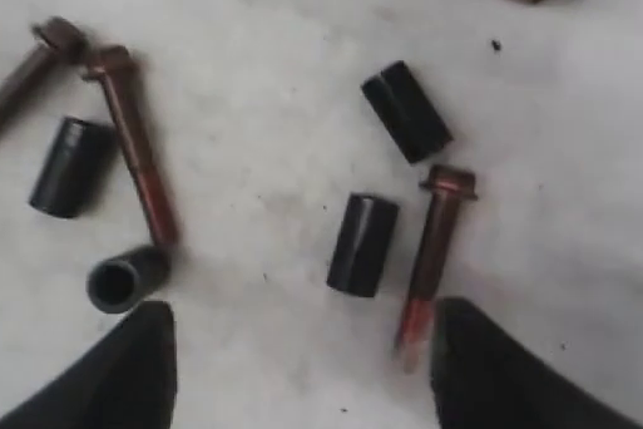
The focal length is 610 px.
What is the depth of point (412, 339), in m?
0.219
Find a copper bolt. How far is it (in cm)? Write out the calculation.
Position in the image: (112, 68)
Edge pixels: (100, 49), (175, 222)
Size in the image = sqrt((175 - 100)^2 + (222 - 49)^2) = 189 px
True size: about 6.8 cm
Distance = focal length * true size / size in the image = 610 * 6.8 / 189 = 21.9 cm
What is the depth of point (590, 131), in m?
0.223
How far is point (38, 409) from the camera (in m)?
0.079
